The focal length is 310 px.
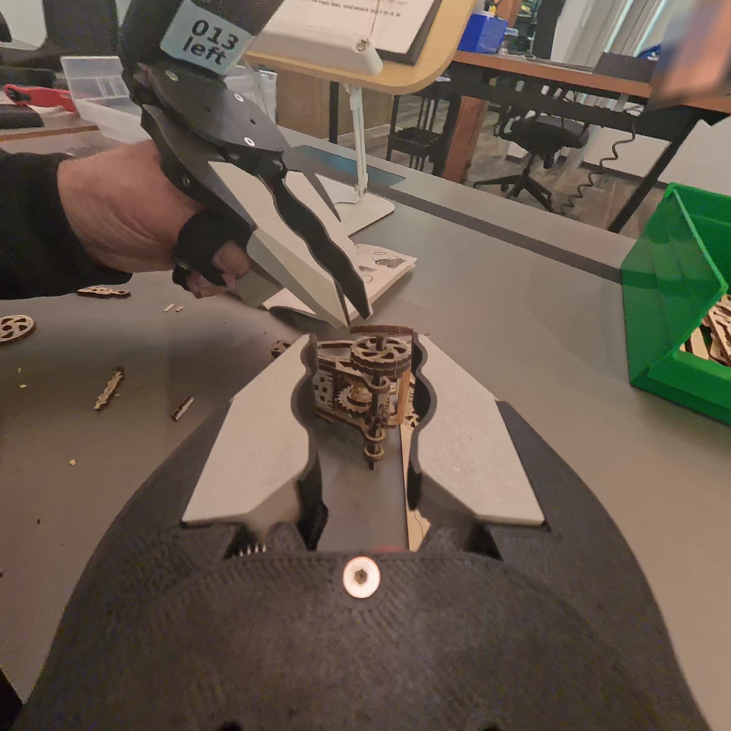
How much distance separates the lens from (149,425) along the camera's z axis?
0.670ft

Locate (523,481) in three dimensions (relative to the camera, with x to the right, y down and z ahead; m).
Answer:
(0.036, 0.026, 0.069)

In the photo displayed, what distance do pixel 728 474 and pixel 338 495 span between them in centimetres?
28.7

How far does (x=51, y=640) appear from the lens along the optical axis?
133 mm

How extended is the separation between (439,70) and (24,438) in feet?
1.478

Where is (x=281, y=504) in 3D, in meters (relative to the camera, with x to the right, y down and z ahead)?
(-0.018, 0.030, 0.066)

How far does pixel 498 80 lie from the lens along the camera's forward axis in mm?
1392

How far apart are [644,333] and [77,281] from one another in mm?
460

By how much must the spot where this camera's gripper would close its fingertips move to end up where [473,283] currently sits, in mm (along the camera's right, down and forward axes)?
(128, -83, 214)

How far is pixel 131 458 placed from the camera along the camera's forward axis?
0.188 m

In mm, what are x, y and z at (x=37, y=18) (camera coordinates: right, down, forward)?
(-3240, -3424, 3029)

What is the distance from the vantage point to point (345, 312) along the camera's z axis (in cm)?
16.7

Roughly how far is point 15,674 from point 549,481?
0.714 ft

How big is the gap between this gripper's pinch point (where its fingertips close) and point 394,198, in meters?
0.456

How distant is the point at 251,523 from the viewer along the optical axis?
62 millimetres

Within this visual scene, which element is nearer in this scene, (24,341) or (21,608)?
(21,608)

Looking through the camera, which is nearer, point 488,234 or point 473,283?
point 473,283

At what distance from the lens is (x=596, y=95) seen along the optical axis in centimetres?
132.6

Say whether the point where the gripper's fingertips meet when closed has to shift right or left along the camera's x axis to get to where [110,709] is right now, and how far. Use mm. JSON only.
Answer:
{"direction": "left", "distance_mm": 31}

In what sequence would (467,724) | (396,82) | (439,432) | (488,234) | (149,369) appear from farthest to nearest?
(488,234) > (396,82) > (149,369) > (439,432) > (467,724)

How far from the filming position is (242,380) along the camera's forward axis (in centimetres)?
23.6

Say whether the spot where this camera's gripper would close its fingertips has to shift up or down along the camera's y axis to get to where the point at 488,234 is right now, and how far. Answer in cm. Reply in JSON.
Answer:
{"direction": "up", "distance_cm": 18.3}

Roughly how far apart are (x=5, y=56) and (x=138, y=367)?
1.203 metres

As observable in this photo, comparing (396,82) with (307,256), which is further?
(396,82)

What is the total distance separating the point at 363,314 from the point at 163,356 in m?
0.170

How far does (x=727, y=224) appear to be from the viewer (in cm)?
36.8

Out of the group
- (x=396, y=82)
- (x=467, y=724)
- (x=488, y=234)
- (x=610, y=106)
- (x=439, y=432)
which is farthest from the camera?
(x=610, y=106)
